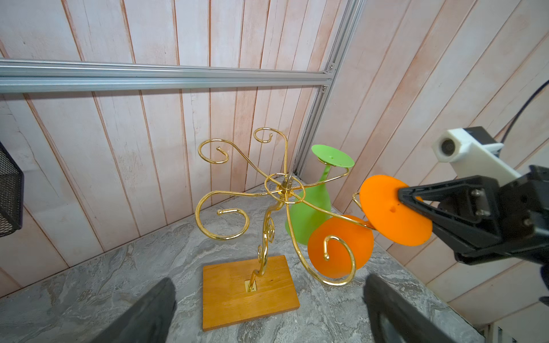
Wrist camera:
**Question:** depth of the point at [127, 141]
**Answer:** 38.9 centimetres

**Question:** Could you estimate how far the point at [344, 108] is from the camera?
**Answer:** 67.6 centimetres

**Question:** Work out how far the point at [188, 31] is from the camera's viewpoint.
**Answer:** 36.2 centimetres

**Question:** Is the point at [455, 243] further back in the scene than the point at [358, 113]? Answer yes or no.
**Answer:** no

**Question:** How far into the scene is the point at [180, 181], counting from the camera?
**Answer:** 52.3 centimetres

